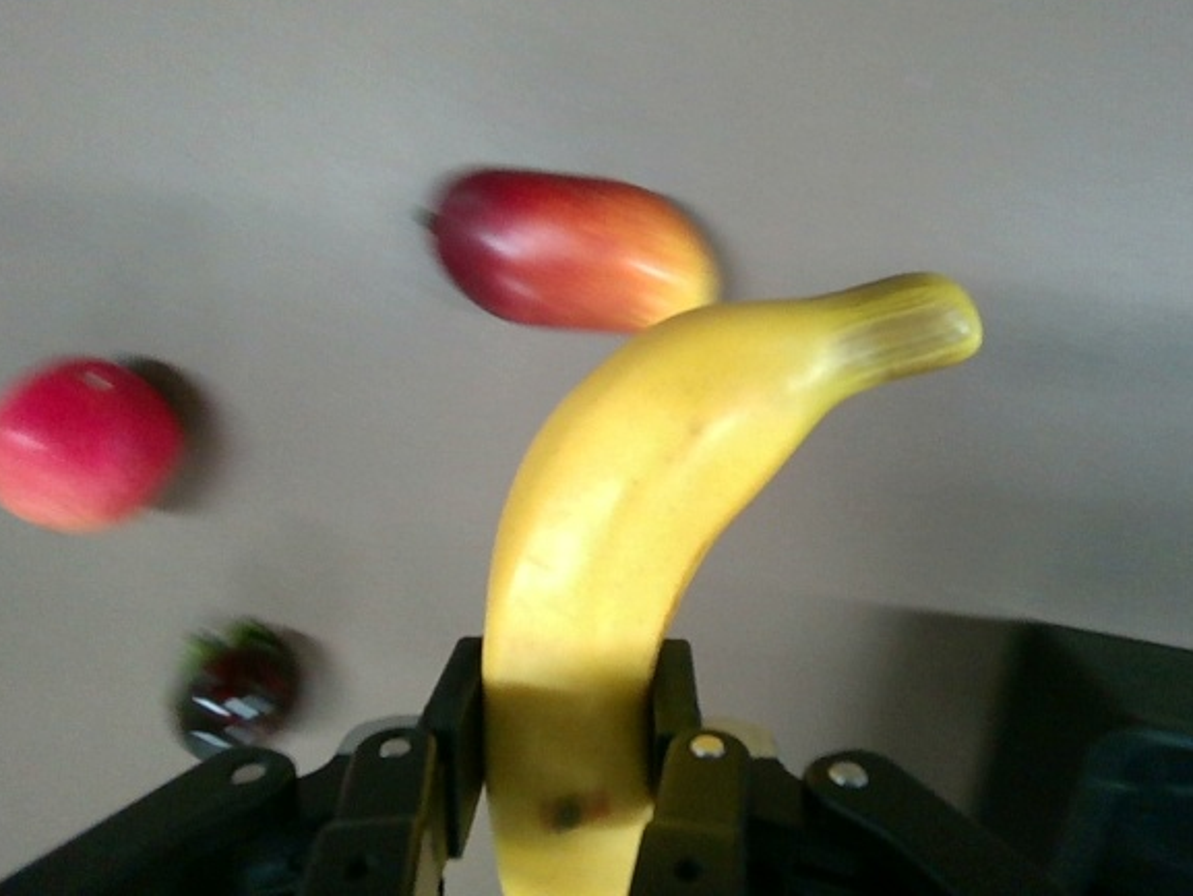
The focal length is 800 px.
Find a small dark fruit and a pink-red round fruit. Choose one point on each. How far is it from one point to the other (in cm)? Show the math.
Small dark fruit: at (236, 683), depth ≈ 38.2 cm
Pink-red round fruit: at (77, 441), depth ≈ 34.6 cm
Gap across the image ≈ 12.9 cm
Depth gap = 38.2 − 34.6 = 3.6 cm
Distance = √(gap across the image² + depth gap²) = √(12.9² + 3.6²) = 13.4 cm
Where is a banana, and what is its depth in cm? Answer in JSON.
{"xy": [656, 483], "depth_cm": 12.8}
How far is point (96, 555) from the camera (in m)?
0.427
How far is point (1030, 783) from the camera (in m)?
0.329
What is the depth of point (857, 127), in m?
0.338
